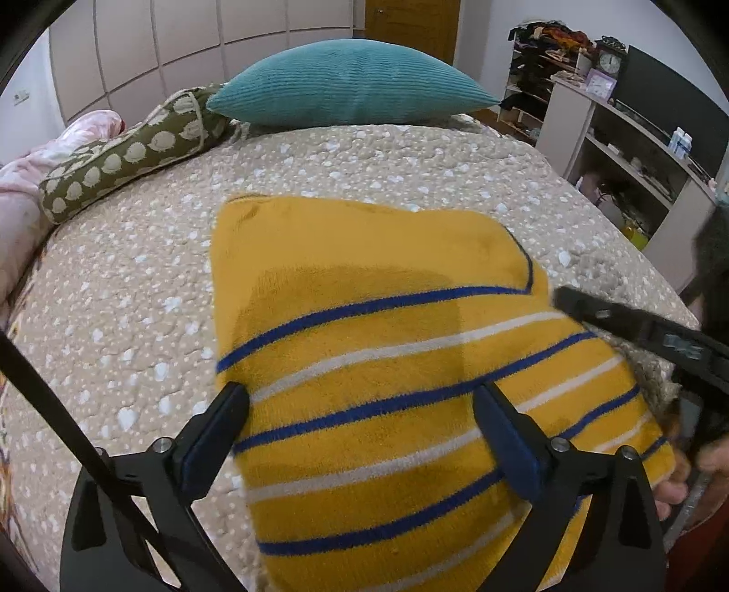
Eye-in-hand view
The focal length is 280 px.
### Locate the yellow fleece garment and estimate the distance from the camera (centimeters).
(387,345), 10.8 centimeters

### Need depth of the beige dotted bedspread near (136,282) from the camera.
20.3 centimeters

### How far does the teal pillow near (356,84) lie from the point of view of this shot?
29.8 centimeters

